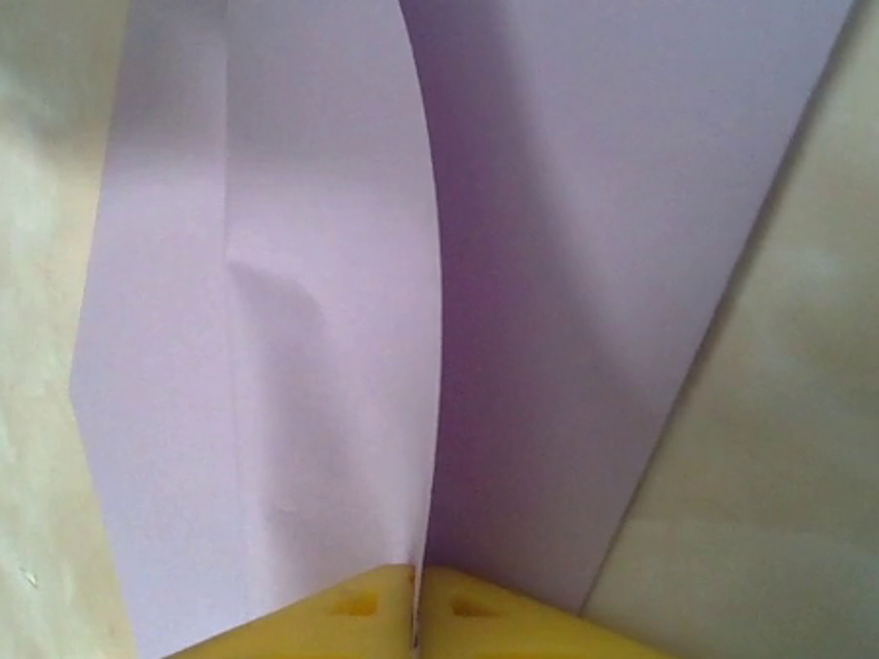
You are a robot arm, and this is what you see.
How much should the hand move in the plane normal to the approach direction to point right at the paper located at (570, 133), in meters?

The gripper should go 0.015m to the right and 0.056m up.

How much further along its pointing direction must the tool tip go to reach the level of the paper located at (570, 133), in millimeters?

6mm forward.

